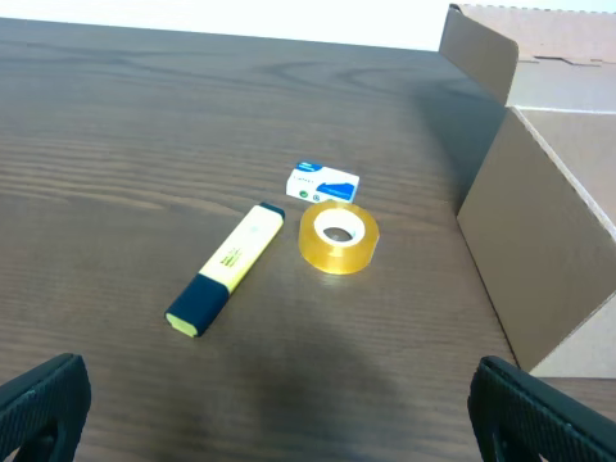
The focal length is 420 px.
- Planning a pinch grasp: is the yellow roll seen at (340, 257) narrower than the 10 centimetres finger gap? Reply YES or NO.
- YES
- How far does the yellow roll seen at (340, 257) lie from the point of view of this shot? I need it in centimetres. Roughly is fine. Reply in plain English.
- In this image, the depth of the yellow roll seen at (340, 257) is roughly 28 centimetres.
